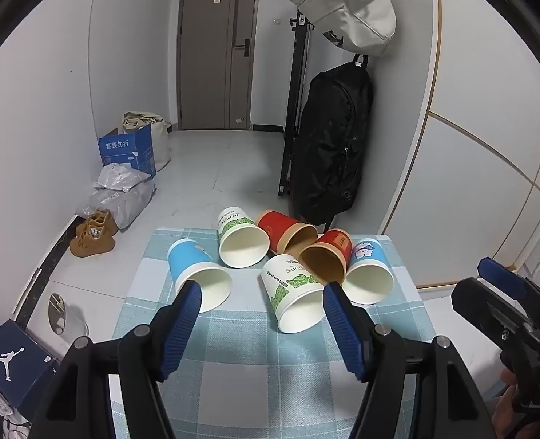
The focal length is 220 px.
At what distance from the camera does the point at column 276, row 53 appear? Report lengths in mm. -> 1983mm.
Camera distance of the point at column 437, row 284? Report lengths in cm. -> 69.3cm.
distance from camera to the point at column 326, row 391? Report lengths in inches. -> 7.3in.
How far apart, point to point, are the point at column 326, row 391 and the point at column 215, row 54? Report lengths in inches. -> 108.8in.
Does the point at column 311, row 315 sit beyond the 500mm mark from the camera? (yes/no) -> No.
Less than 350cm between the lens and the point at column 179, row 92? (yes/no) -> Yes.
